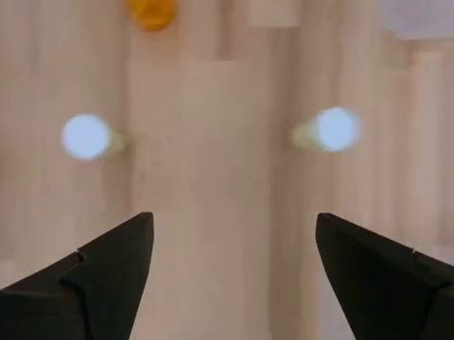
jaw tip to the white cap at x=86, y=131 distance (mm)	120
